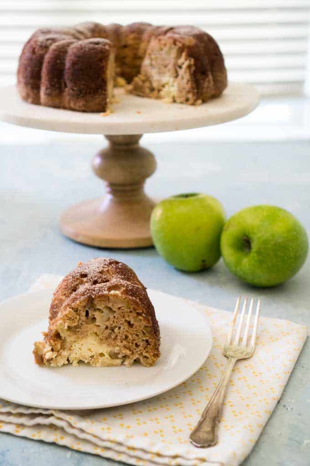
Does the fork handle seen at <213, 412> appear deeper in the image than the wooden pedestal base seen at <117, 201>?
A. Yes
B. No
B
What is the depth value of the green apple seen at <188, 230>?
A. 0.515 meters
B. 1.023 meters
B
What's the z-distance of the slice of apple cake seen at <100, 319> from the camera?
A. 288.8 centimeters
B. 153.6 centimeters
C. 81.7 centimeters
C
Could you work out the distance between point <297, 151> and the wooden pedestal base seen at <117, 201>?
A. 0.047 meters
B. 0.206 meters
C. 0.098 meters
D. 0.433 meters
D
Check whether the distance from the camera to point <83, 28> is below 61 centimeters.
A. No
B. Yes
A
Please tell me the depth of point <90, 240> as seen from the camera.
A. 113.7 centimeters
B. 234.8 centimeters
A
